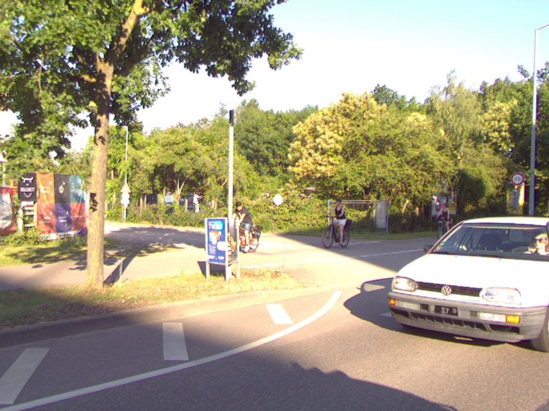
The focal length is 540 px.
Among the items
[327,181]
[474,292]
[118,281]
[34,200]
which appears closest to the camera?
[474,292]

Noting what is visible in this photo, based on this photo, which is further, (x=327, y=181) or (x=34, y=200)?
(x=327, y=181)

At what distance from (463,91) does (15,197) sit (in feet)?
171

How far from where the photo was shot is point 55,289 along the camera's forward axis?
27.3 ft

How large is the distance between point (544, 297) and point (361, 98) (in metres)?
32.2

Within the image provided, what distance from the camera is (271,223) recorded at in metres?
31.2

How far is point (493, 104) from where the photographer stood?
62098 mm

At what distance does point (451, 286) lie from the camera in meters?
6.49

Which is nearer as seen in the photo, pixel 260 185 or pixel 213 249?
pixel 213 249

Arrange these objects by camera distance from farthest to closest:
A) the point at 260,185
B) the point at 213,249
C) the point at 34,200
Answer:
the point at 260,185 → the point at 34,200 → the point at 213,249

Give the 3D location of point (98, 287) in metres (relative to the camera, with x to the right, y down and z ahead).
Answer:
(-2.70, 1.22, 8.00)

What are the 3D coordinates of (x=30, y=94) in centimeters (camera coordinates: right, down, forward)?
(-356, -158, 743)

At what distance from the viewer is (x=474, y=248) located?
8700 mm

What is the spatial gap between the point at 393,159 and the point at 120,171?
67.5ft

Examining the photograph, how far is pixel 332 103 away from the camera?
128 ft

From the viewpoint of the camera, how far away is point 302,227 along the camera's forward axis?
31.1m

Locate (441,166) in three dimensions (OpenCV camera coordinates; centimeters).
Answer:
(934, -219, 3338)

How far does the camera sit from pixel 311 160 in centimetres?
3476

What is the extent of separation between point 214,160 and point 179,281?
2604 cm

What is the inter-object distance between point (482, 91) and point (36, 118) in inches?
2730

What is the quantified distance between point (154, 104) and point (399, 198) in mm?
32095

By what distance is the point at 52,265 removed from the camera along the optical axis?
37.9ft

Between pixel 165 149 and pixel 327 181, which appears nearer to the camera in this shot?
pixel 165 149
